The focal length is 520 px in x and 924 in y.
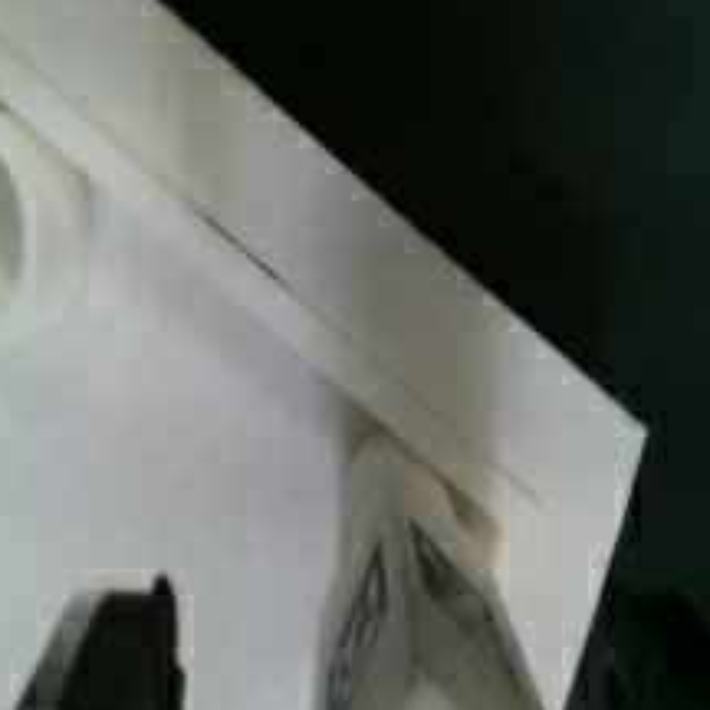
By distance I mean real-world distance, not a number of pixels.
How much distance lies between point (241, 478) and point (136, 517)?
0.105 ft

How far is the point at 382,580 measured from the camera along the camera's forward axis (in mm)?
91

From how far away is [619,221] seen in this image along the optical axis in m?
0.150

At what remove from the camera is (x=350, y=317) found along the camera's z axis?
0.407 ft

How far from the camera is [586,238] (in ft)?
0.494

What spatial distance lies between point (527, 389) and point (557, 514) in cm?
1.9

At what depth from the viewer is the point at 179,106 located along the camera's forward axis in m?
0.118

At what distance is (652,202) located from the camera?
0.150 m

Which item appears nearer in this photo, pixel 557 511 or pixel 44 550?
pixel 557 511

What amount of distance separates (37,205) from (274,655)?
0.311ft

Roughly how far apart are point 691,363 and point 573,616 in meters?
0.062

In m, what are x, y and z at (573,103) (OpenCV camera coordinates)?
(0.062, -0.040, 0.147)

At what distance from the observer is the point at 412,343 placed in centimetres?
12.4

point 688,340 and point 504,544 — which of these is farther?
point 688,340

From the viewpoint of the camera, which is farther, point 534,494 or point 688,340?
point 688,340

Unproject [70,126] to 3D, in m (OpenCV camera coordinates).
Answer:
(-0.065, -0.029, 0.119)

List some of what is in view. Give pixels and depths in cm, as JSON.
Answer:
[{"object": "leg", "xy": [412, 599], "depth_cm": 7.8}]

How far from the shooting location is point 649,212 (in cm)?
15.0
